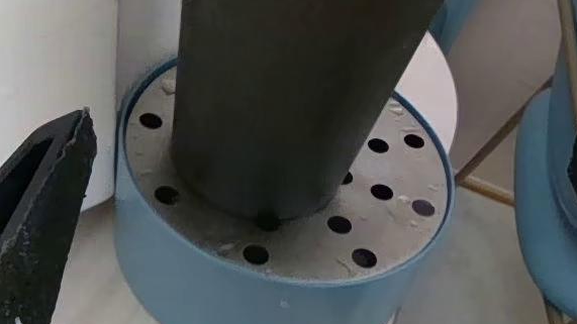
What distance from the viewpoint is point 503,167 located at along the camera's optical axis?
1442 millimetres

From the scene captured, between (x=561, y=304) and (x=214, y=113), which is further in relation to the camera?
(x=561, y=304)

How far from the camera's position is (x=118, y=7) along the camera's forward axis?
0.618ft

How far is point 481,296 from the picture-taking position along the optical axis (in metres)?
1.292

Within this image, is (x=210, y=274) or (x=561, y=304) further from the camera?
(x=561, y=304)

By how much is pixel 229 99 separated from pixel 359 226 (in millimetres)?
70

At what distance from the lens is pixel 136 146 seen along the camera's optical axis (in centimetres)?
21.9

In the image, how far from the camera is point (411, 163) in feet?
0.808

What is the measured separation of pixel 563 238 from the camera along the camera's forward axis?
2.712ft

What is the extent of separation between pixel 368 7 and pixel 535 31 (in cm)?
118.4

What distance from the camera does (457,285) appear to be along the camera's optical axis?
4.259 feet

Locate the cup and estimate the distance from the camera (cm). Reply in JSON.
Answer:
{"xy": [315, 1], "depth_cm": 14.8}

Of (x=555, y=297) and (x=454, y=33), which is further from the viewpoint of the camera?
(x=454, y=33)

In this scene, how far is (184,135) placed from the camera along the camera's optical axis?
0.201 metres

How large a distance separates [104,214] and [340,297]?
10.4 centimetres

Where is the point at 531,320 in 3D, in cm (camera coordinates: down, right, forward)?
(30.7, 46.9, 127.9)

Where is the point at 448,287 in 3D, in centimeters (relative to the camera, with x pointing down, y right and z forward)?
(24.4, 31.1, 128.9)
